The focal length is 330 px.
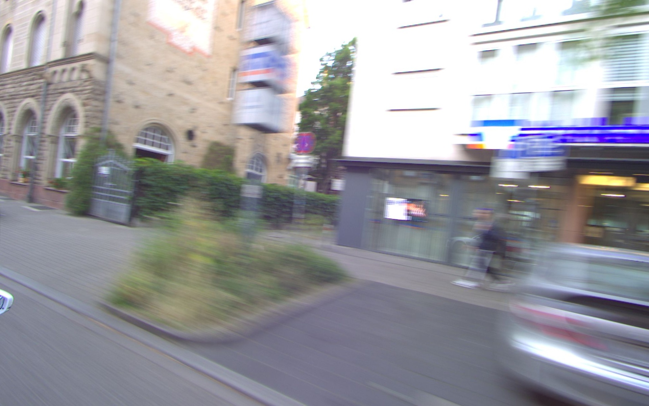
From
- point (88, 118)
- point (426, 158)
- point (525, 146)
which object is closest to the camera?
point (525, 146)

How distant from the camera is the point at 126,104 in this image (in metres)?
12.7

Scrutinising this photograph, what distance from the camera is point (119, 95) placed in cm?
1236

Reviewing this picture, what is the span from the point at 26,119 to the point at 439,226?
17678 mm

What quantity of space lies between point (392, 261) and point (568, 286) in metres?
7.27

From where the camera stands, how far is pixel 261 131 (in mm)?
5827

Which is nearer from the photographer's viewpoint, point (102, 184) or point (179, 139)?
point (102, 184)

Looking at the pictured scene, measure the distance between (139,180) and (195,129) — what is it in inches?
230

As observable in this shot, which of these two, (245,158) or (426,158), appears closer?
(426,158)

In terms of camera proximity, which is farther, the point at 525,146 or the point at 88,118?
the point at 88,118

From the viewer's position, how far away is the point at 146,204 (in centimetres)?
1042

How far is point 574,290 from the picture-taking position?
2.63m

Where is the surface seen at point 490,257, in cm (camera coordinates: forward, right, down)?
(734, 362, 95)

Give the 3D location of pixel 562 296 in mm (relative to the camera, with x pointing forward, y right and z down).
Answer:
(2614, 1858, 635)

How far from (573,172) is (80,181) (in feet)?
48.2

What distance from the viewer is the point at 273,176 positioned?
1994 centimetres

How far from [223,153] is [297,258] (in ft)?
38.7

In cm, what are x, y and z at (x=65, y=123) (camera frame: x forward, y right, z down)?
(1311, -1024, -333)

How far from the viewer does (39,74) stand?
42.0 ft

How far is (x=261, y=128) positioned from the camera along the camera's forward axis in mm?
5796

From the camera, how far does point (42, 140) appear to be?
13.2m

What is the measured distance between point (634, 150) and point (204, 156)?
1534 cm

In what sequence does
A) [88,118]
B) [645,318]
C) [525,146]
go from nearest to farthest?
1. [645,318]
2. [525,146]
3. [88,118]
